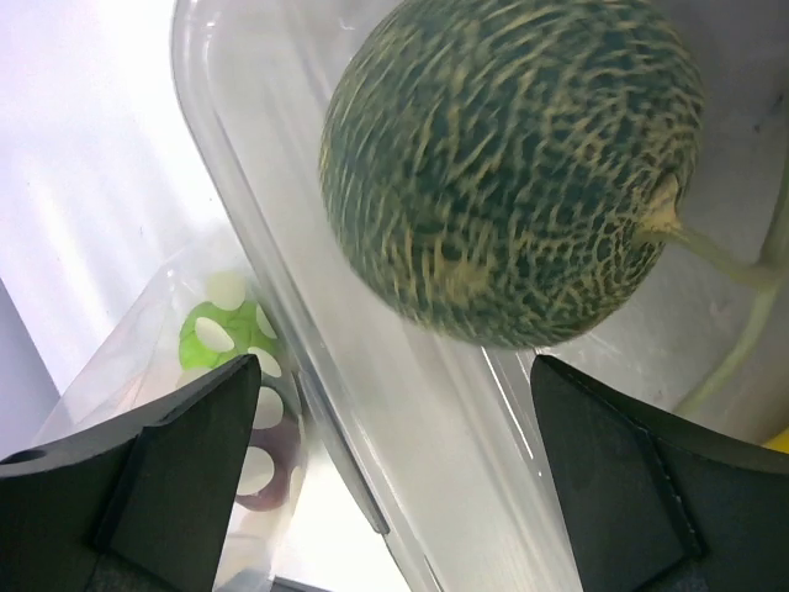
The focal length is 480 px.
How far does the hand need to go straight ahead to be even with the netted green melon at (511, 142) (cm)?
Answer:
~1.8 cm.
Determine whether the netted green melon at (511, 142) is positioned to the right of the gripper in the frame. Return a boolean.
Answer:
True
